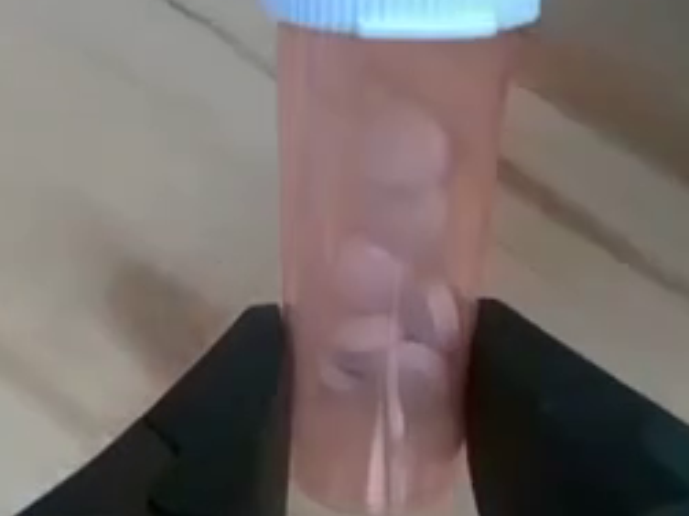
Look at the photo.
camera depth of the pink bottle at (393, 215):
8.6 cm
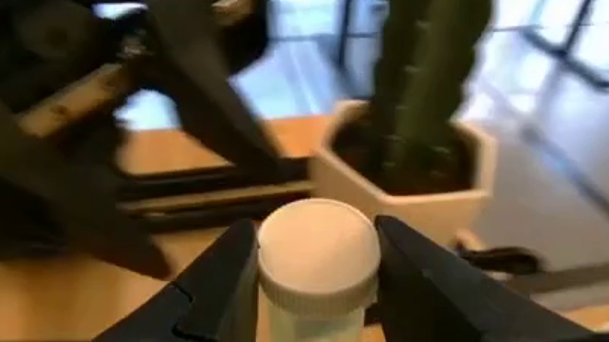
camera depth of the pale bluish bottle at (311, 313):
9.4 cm
